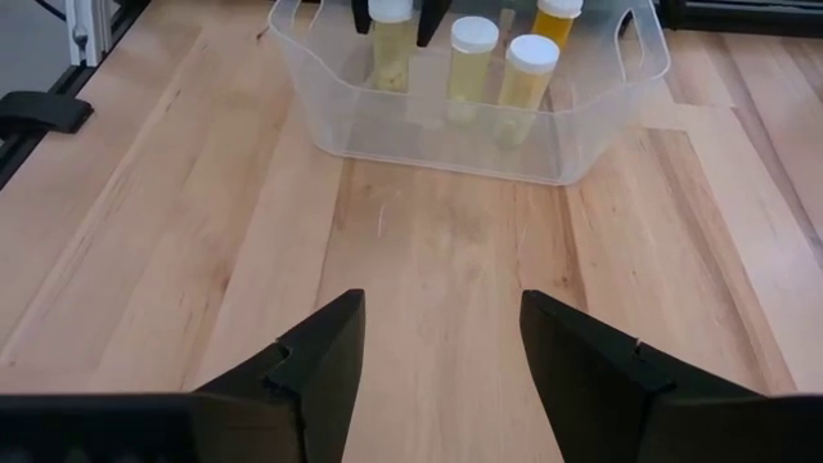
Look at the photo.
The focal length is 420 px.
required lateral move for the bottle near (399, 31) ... left
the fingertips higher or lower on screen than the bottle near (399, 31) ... lower
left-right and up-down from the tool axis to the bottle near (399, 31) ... left by 0.7 inches / up by 3.2 inches
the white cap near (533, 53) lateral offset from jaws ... right by 2.2 inches
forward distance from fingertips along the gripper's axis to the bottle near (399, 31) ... 7.2 inches
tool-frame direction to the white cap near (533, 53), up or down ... up
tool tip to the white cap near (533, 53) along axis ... 5.7 inches
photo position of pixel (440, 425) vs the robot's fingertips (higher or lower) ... lower
